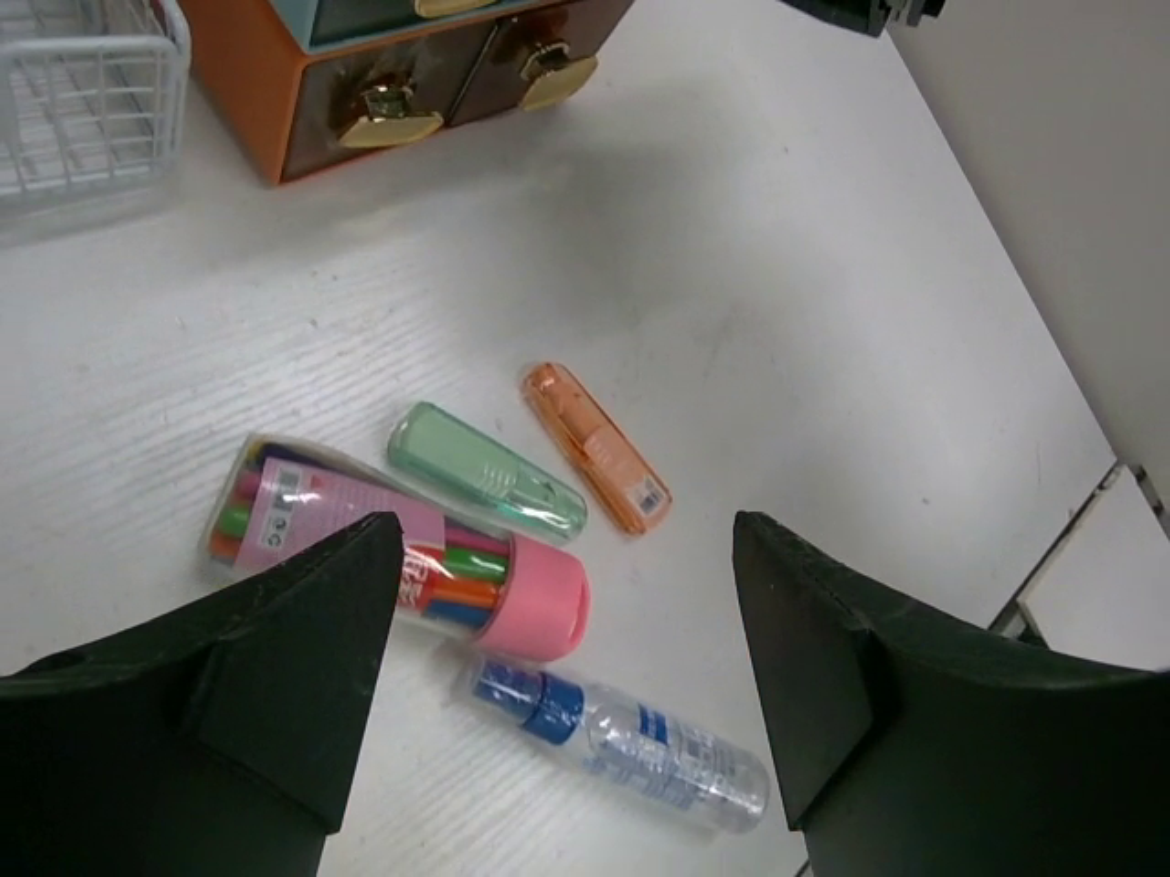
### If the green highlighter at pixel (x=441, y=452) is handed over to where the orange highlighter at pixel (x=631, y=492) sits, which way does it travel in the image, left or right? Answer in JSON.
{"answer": "right"}

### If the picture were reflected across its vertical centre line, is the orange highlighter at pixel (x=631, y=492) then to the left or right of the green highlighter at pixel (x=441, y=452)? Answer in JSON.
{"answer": "left"}

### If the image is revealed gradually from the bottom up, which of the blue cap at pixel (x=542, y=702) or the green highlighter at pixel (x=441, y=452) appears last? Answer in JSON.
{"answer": "the green highlighter"}

